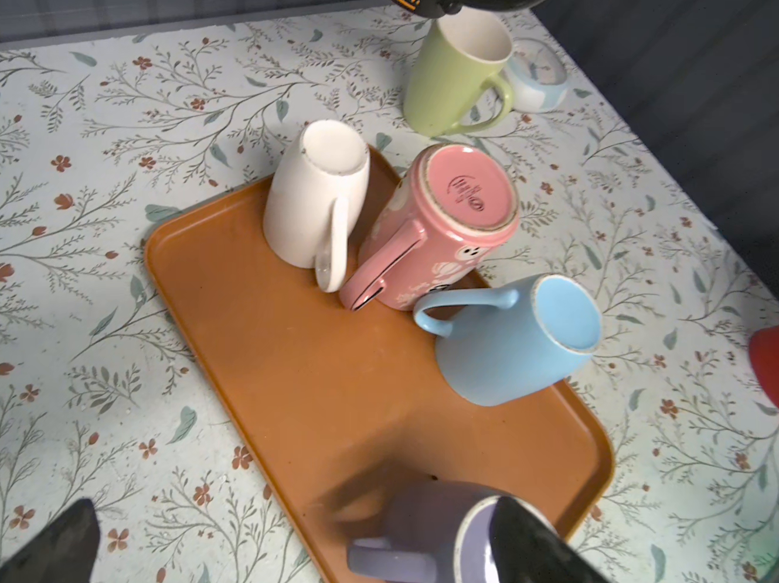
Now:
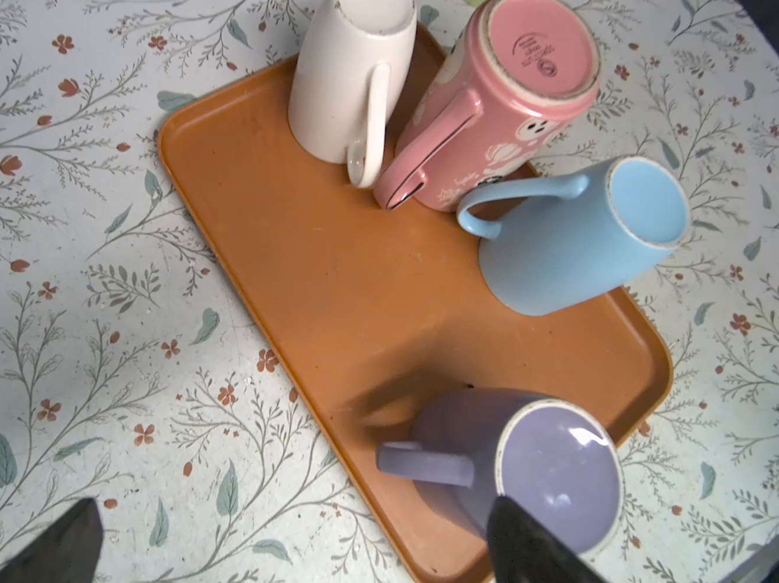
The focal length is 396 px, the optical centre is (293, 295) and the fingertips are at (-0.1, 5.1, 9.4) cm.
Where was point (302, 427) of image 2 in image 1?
[276, 525]
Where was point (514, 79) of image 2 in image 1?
[449, 215]
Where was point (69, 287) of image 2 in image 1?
[51, 388]
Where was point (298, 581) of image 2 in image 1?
out of view
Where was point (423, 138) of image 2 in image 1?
[379, 255]
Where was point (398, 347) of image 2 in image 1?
[366, 440]
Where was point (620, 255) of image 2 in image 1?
[551, 358]
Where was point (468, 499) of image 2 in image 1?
out of view
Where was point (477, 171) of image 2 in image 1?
[427, 281]
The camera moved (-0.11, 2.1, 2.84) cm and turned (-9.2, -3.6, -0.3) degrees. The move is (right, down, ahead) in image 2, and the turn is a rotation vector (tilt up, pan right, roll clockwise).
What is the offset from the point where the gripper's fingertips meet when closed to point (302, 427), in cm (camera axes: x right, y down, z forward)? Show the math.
In image 1: (276, 525)
Lens distortion: small, but non-square pixels can throw off triangulation
Estimated depth ≈ 27.6 cm
Right of the camera ≈ 0.6 cm
Down from the camera ≈ 8.6 cm
From the fingertips = (right, down, depth) − fingertips = (0.6, 8.6, 27.6) − (-0.1, 5.1, 9.4) = (0.7, 3.5, 18.2) cm
Between the fingers? no
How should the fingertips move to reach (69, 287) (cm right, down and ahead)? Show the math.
In image 1: (51, 388)
Lens distortion: small, but non-square pixels can throw off triangulation
Estimated depth ≈ 27.7 cm
Right of the camera = (x − centre x) × depth / focal length = (69 − 293) × 27.7 / 396 = -15.7 cm
Down from the camera = (y − centre y) × depth / focal length = (287 − 295) × 27.7 / 396 = -0.6 cm
From the fingertips = (right, down, depth) − fingertips = (-15.7, -0.6, 27.7) − (-0.1, 5.1, 9.4) = (-15.6, -5.7, 18.3) cm
Between the fingers? no
